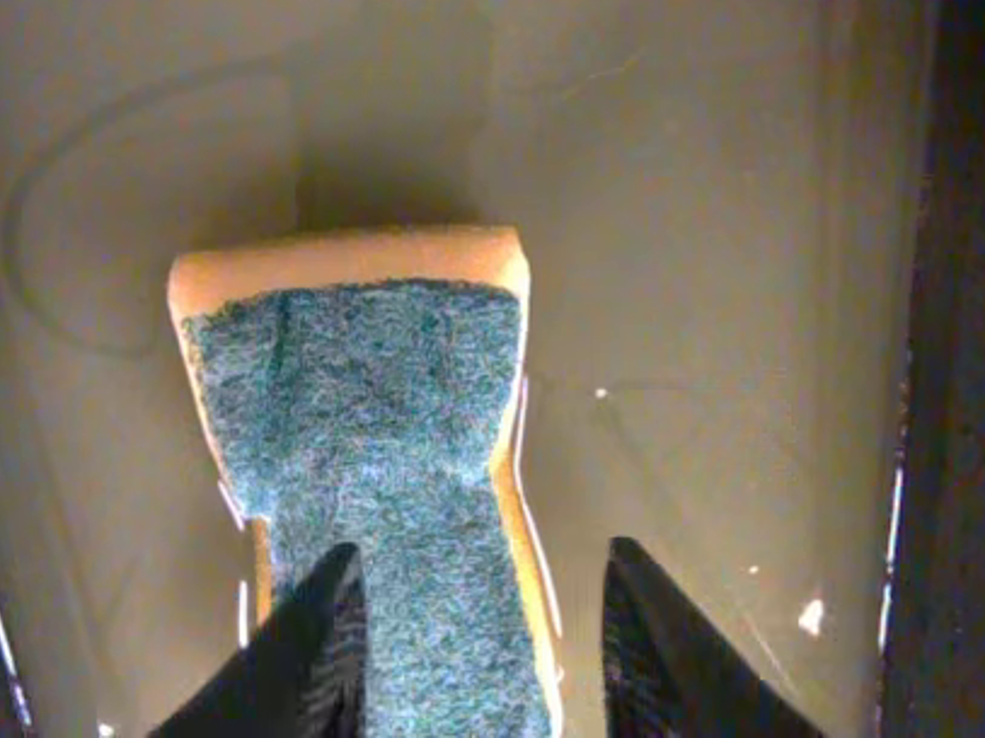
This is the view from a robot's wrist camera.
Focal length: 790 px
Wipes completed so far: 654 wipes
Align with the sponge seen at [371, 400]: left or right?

Left.

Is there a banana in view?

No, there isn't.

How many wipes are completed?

654 wipes

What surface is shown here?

It is a smooth, shiny, grayish-brown surface with reflections on it.

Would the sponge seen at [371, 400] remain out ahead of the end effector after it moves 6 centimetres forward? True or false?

False.

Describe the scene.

A sponge-like object with a narrowed middle, a rough blue-gray top and orange edges lies on a shiny grayish-brown surface. Two dark gripper fingers reach in from the bottom of the view, and dark areas run along the right side.

